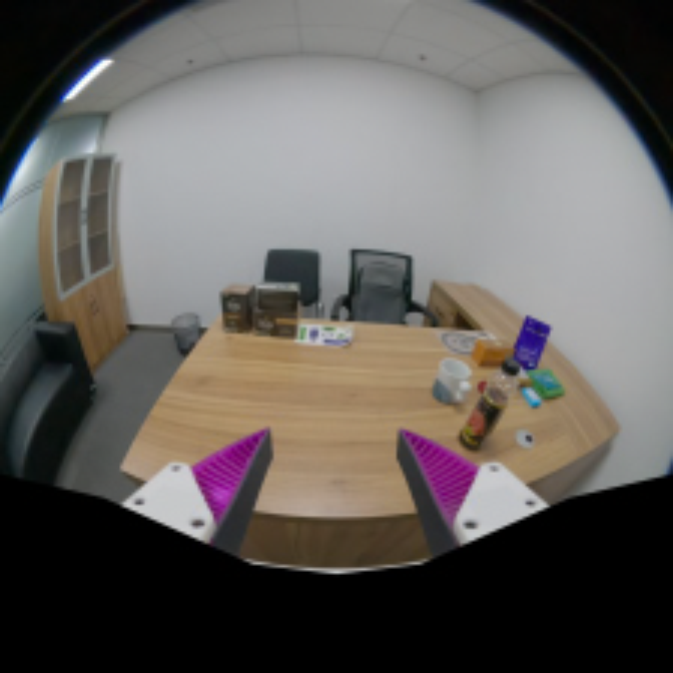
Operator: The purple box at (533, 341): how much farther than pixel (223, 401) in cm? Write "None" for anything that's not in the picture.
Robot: 18.9
